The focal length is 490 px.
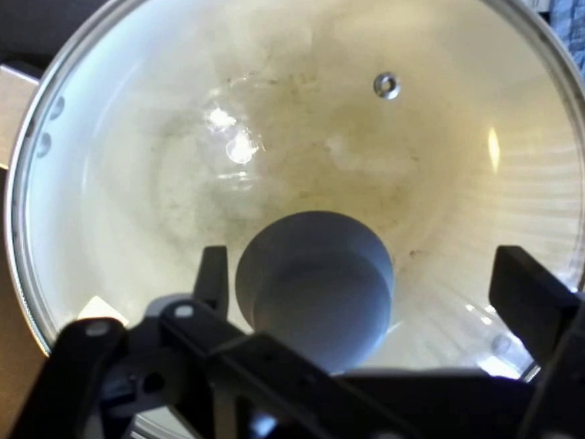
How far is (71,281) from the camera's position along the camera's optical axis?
25.7 cm

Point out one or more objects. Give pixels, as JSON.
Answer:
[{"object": "glass lid", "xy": [307, 123]}]

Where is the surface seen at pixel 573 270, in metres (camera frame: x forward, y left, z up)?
(0.237, -0.133, -0.024)

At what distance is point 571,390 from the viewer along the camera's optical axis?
0.09 meters

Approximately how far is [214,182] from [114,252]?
0.07 meters

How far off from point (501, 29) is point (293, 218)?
0.12 metres

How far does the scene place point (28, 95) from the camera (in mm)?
204

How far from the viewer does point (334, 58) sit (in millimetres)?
256

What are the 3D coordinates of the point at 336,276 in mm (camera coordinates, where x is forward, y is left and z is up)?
(172, -16, -20)

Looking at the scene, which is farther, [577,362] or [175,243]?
[175,243]

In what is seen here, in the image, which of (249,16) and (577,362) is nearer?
(577,362)

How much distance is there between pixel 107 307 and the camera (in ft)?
0.93

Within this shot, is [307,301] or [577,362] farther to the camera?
[307,301]

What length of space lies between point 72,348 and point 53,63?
14.4 centimetres

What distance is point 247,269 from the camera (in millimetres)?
185

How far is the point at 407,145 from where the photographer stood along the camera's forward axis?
275mm

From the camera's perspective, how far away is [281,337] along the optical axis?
16.9 centimetres

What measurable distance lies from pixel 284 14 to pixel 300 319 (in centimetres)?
15.3
